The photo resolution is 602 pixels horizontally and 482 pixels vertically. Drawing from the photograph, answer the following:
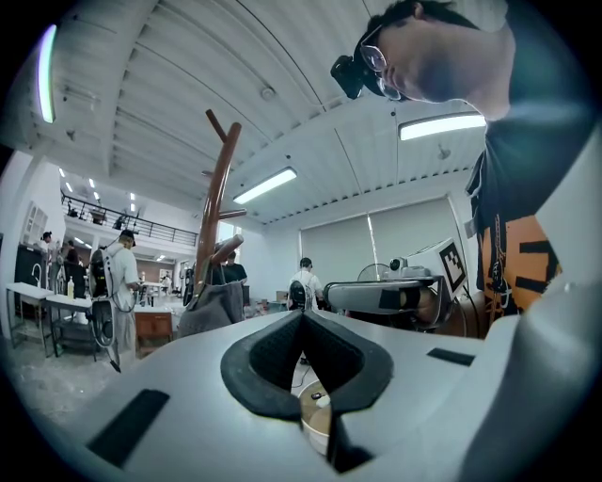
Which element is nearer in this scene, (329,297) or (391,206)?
(329,297)

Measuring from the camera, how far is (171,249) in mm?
4253

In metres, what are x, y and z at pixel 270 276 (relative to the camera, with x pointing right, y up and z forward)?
(-0.909, -1.060, 3.967)

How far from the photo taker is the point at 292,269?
12.021 ft

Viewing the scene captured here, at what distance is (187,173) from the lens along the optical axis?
1922 mm

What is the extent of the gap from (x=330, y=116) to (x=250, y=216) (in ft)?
10.25

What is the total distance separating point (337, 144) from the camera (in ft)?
5.51

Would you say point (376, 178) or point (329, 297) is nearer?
point (329, 297)

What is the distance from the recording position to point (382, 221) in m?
2.84

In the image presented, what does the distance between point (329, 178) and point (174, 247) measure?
5.86 metres

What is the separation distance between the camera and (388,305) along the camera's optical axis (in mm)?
124

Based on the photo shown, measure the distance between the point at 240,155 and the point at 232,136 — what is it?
185.5 centimetres

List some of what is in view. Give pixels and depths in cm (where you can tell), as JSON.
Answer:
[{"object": "rack", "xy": [214, 207], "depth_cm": 25.6}, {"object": "cap", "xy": [126, 233]}]

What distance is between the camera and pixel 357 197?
3.00m

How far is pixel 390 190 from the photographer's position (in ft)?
8.65

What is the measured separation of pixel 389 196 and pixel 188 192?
13.840 ft

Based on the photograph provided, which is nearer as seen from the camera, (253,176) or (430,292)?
(430,292)

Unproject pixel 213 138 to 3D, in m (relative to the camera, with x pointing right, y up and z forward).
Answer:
(-1.129, 1.296, 1.424)
